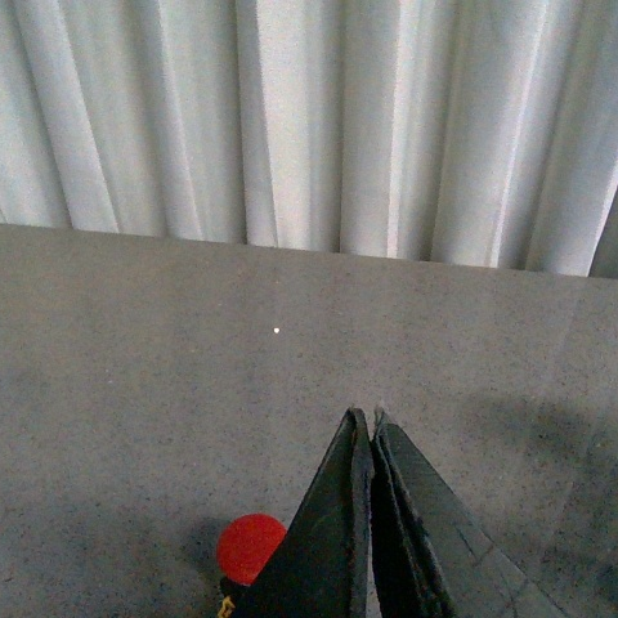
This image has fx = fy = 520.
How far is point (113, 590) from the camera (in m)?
0.318
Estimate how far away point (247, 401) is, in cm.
47.2
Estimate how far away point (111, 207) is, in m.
0.771
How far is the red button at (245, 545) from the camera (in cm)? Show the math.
Physical size: about 3.6 cm
Edge pixels: (225, 574), (266, 515)
Apparent size = sqrt((266 - 225)^2 + (574 - 515)^2) = 72 px
Depth = focal length * physical size / apparent size = 520 * 3.6 / 72 = 26.0 cm
